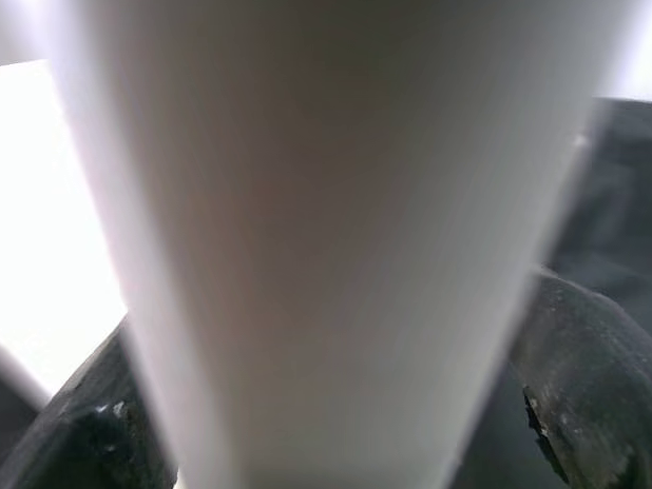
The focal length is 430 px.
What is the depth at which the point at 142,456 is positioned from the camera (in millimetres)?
66

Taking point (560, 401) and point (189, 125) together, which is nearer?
point (189, 125)

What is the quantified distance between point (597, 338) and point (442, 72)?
4.7 cm

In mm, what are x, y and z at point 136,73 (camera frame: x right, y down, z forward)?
(-21, -19, 47)

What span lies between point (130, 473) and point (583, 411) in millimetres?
70

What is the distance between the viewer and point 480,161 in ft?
0.169

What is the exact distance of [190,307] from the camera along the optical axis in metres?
0.065

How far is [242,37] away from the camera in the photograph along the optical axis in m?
0.044

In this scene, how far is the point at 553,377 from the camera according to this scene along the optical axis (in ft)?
0.232

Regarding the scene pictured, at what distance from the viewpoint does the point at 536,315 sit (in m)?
0.075

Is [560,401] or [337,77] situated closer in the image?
[337,77]

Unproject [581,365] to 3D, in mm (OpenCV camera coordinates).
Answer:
(40, 19, 66)

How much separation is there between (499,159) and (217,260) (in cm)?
3.8

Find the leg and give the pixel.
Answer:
(322, 246)

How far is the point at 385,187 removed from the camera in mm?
51

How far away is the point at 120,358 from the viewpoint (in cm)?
6.5

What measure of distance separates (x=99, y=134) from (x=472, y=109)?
0.051m
